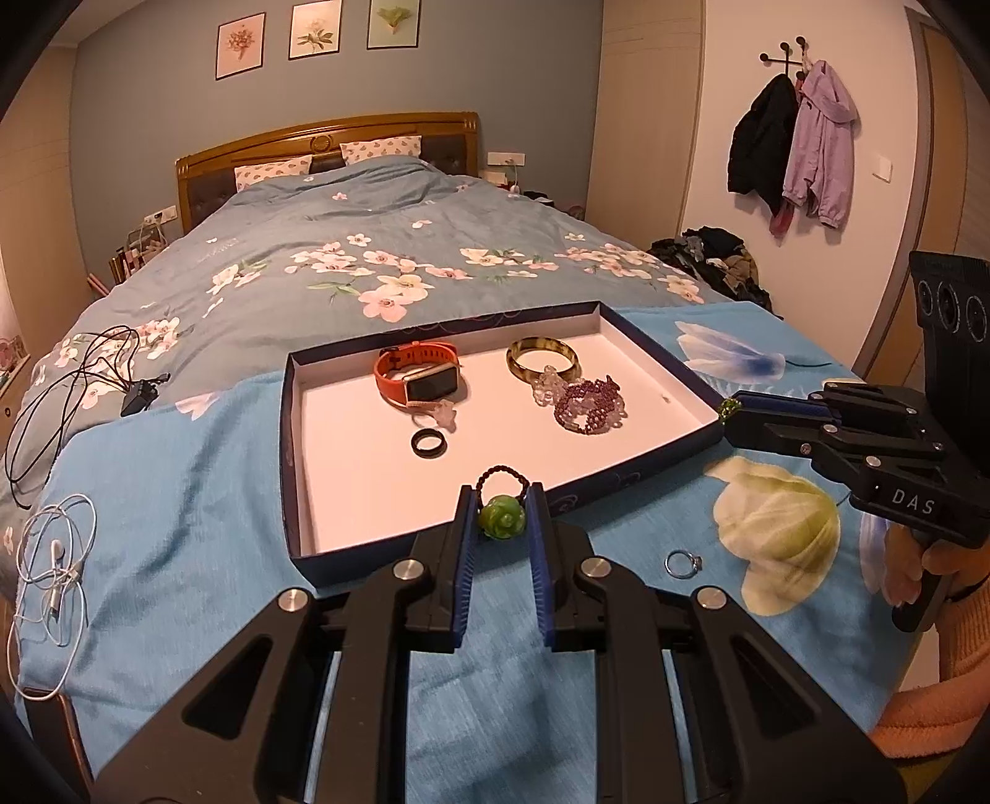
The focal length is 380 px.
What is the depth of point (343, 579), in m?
0.17
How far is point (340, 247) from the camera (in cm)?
73.0
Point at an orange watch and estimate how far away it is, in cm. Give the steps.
Location: (431, 383)
Endpoints: (377, 383), (458, 362)
Size in the image = sqrt((458 - 377)^2 + (383 - 362)^2) = 84 px
Actual size ≈ 6.2 cm
Depth = focal length * actual size / size in the image = 380 * 6.2 / 84 = 28.0 cm
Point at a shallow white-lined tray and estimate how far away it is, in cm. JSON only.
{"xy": [362, 487], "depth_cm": 21.6}
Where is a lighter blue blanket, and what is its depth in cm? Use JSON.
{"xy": [197, 554], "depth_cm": 15.7}
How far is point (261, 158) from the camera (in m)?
1.44
